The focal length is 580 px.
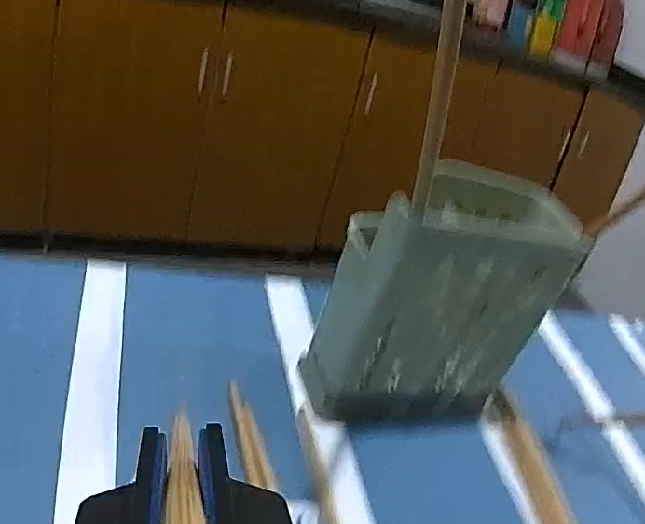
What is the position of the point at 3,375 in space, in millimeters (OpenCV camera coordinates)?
(-179, 64, 285)

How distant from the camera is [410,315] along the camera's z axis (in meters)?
0.304

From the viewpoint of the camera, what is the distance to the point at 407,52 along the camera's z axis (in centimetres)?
146.5

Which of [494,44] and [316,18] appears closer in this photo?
[316,18]

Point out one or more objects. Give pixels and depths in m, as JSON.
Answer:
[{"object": "green perforated holder", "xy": [440, 308], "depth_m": 0.307}]

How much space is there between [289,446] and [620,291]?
2048 mm

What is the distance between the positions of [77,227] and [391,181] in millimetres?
897

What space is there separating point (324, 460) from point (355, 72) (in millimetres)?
1290

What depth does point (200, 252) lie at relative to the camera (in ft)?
5.326

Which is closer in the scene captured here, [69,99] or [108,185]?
[69,99]

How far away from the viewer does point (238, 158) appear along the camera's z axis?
4.848 ft

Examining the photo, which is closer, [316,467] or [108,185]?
[316,467]

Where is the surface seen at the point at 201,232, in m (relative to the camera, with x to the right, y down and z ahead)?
(-0.333, -0.083, 1.572)

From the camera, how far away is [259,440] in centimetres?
31.0

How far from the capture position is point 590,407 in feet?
1.444

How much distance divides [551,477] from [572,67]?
1.837 metres

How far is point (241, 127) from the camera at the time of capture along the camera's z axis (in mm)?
1434

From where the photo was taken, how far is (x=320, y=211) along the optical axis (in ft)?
5.432
